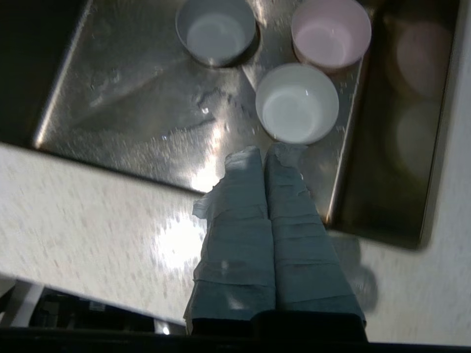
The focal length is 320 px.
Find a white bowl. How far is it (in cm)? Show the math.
Pixel: (297, 102)
Edge pixels: (255, 101), (338, 105)
Size in the image = √((338 − 255)² + (105 − 101)²) = 83 px
Real size ≈ 12.6 cm
Distance = focal length × real size ÷ size in the image = 320 × 12.6 ÷ 83 = 48.6 cm
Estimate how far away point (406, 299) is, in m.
0.248
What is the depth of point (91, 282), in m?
0.246
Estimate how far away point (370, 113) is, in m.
0.461
